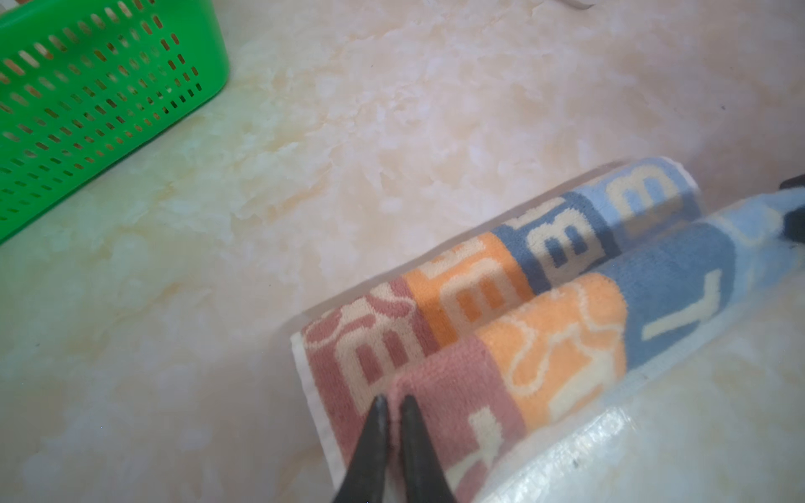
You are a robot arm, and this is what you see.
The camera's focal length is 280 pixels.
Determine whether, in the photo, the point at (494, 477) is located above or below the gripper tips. Below
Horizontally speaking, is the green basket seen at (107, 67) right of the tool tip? No
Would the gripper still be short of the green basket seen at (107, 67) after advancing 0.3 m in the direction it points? No
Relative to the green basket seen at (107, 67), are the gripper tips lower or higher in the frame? Lower
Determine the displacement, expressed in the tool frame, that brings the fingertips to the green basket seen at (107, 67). Left: 0.164 m; up: 0.104 m; forward: 0.132 m
